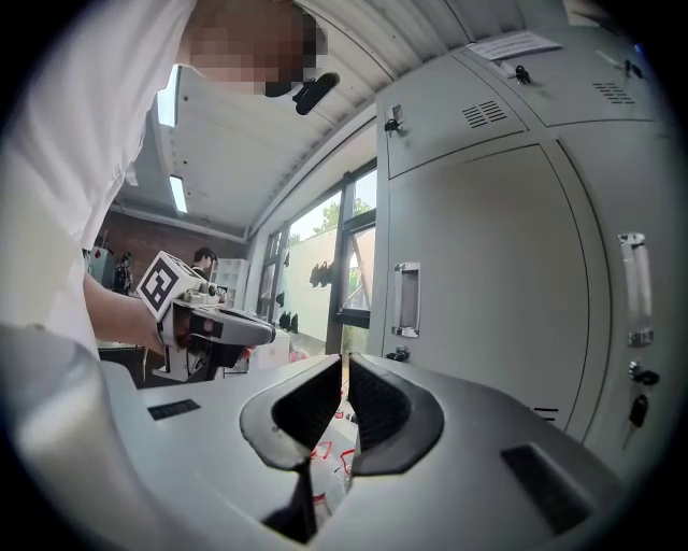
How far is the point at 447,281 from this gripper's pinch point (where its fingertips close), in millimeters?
167

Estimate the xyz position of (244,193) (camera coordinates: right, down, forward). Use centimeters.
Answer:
(-179.9, -148.4, 248.3)

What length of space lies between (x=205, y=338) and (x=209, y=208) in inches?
164.29

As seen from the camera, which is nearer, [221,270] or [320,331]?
[320,331]

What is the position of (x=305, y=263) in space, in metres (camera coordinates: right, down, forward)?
(-0.508, -0.161, 2.112)

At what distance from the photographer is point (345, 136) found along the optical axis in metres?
1.304

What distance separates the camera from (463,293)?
0.555 feet

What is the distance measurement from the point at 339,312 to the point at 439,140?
1323mm

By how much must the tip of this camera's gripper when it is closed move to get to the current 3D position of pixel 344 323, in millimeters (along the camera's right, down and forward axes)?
(10, 358, 1245)

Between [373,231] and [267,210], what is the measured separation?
2.416 meters

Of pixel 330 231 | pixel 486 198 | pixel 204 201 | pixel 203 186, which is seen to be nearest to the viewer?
pixel 486 198

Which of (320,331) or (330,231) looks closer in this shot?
(320,331)

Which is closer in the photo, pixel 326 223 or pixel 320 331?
pixel 320 331

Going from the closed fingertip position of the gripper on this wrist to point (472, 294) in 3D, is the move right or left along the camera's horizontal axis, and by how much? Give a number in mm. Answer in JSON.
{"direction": "right", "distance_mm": 158}

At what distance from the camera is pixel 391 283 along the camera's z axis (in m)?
0.250

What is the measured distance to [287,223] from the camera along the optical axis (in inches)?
115.50

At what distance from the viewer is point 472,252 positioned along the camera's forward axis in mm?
168

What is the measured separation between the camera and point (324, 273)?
1.753m

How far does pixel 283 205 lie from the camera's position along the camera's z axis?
2455 millimetres

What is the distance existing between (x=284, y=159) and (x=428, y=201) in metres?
2.337

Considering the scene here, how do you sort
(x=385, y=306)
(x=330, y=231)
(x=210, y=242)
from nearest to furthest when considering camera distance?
(x=385, y=306)
(x=330, y=231)
(x=210, y=242)

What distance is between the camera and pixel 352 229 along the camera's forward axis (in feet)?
4.866

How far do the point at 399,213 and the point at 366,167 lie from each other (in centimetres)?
166.8

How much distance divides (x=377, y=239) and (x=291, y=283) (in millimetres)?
2202

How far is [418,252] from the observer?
8.83 inches

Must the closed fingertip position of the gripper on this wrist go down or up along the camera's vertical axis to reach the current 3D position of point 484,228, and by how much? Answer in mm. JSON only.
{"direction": "up", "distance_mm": 110}

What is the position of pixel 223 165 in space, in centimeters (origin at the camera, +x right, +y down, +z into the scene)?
(-177.9, -161.8, 178.1)
